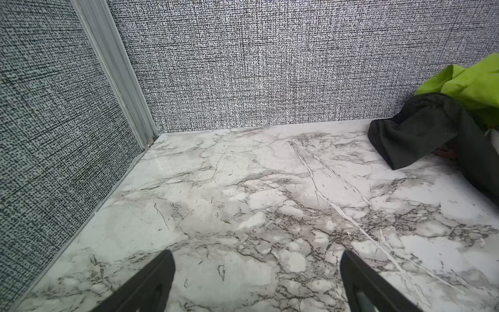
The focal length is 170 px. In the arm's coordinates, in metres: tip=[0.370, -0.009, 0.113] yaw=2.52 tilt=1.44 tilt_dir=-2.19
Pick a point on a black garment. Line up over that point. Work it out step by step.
Black garment: at (432, 119)
Spot straight below the gripper: below the picture
Error right in the picture ≈ 0.305 m
Error up in the picture ≈ 0.230 m
Picture right, in the arm's axes = (cos(yaw), sin(yaw)) = (cos(2.52), sin(2.52)) = (-0.813, 0.582)
Picture up, in the arm's axes = (-sin(yaw), cos(yaw)) = (-0.582, -0.813)
Move = error right * picture right + error up * picture up = 0.305 * (-0.813, 0.582) + 0.230 * (-0.582, -0.813) = (-0.382, -0.009) m
Goal = tip + move = (0.370, -0.009) + (-0.382, -0.009) = (-0.012, -0.018) m
Length of the move = sqrt((-0.382)^2 + (-0.009)^2) = 0.382 m
Lined up to begin with (within 0.02 m)? 0.382 >= 0.02, so no
